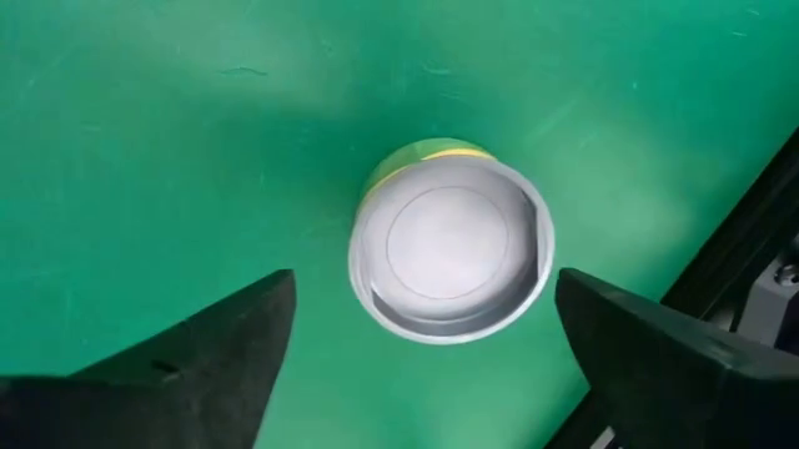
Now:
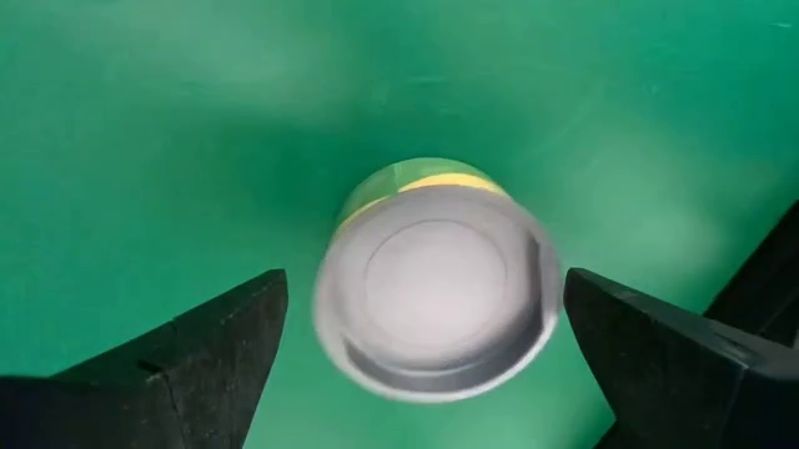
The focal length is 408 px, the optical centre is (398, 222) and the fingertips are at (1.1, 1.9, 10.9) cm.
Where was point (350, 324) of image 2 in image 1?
[376, 279]
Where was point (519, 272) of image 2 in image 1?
[519, 233]
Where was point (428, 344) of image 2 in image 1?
[440, 297]
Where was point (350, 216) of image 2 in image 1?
[376, 184]
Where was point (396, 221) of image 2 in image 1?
[415, 188]
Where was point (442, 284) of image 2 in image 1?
[453, 243]
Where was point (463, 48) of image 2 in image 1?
[469, 45]
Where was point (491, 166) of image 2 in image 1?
[495, 147]
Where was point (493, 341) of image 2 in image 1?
[495, 293]
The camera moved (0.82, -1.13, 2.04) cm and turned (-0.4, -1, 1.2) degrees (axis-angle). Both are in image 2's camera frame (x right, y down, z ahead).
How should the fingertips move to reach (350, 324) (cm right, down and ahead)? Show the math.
In image 1: (376, 279)
Lens distortion: small
Corrected for the turn = (376, 279) rotated by (0.4, 1, -1.2) degrees = (384, 276)
Parallax in y = 276 - 324 = -48 px
Pixels from centre = 276 - 222 = 54 px
Depth = (focal length * move down - pixels from centre * move ahead) / parallax = (408 * (-1.13) - 54 * 2.04) / (-48) = (-461.04 - 110.16) / (-48) = -571.2 / (-48) = 11.9 cm
Right of the camera = (x - centre x) * depth / focal length = (350 - 398) * 11.9 / 408 = -1.4 cm
Down from the camera = (y - centre y) * depth / focal length = (324 - 222) * 11.9 / 408 = 3.0 cm
Offset = (right, down, depth) - fingertips = (-1.4, 3.0, 11.9) - (1.1, 1.9, 10.9) = (-2.5, 1.1, 1.0) cm
Would closing now pinch that exact spot? maybe
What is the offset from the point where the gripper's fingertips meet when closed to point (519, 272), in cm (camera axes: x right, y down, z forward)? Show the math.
In image 1: (519, 233)
Lens distortion: small
Corrected for the turn = (519, 233) rotated by (0.4, 1, -1.2) degrees = (527, 228)
Parallax in y = 228 - 272 = -44 px
Pixels from centre = 228 - 222 = 6 px
Depth = (focal length * move down - pixels from centre * move ahead) / parallax = (408 * (-1.13) - 6 * 2.04) / (-44) = (-461.04 - 12.24) / (-44) = -473.28 / (-44) = 10.8 cm
Right of the camera = (x - centre x) * depth / focal length = (519 - 398) * 10.8 / 408 = 3.2 cm
Down from the camera = (y - centre y) * depth / focal length = (272 - 222) * 10.8 / 408 = 1.3 cm
Offset = (right, down, depth) - fingertips = (3.2, 1.3, 10.8) - (1.1, 1.9, 10.9) = (2.1, -0.6, -0.1) cm
Would closing now pinch that exact spot? maybe
